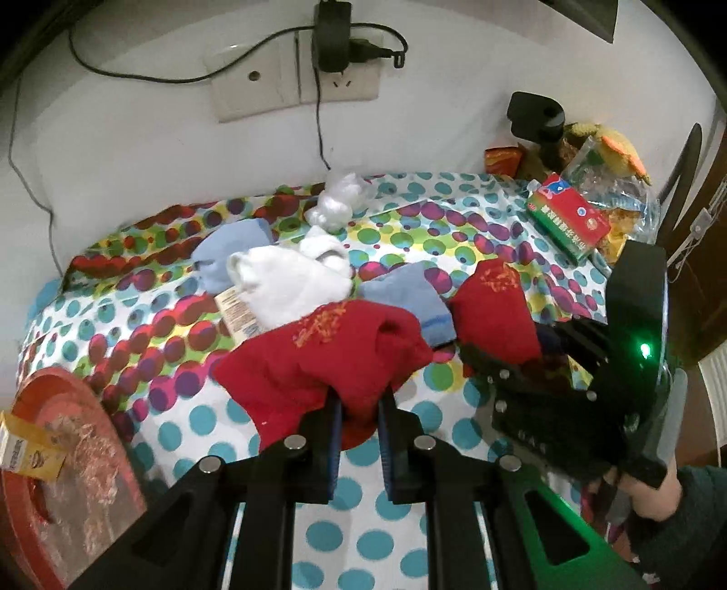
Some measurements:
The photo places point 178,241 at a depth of 26.9 cm.
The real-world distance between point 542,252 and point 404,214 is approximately 17.7 cm.
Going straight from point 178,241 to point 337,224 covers 19.0 cm.
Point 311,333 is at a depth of 11.6 cm.
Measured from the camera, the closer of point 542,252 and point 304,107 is point 304,107.
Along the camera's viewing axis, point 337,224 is 26.5 cm out.
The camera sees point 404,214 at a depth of 29.4 cm.
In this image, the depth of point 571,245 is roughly 25.8 cm.
